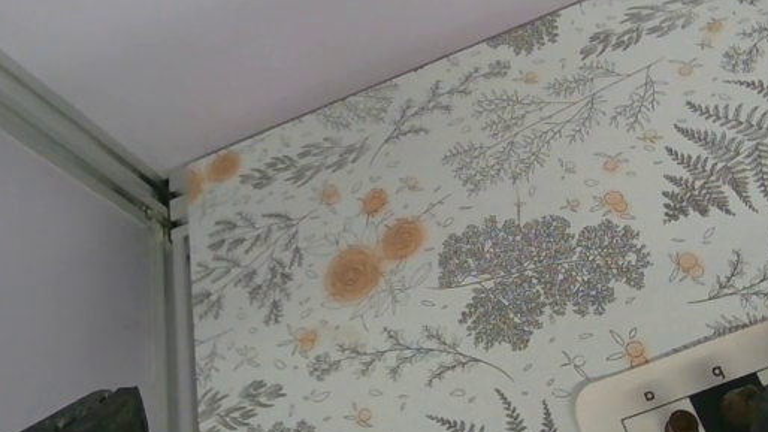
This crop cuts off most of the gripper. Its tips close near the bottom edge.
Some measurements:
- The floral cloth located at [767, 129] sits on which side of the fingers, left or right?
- From the hand's current position, the floral cloth located at [767, 129] is to the right.
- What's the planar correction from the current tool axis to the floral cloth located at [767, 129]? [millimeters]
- The in-plane displacement from the gripper axis to the floral cloth located at [767, 129] amounts to 202 mm to the right and 64 mm down.
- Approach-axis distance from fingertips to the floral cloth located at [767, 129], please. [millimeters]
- The remaining forward travel before the fingers are even with the floral cloth located at [767, 129] is 310 mm.
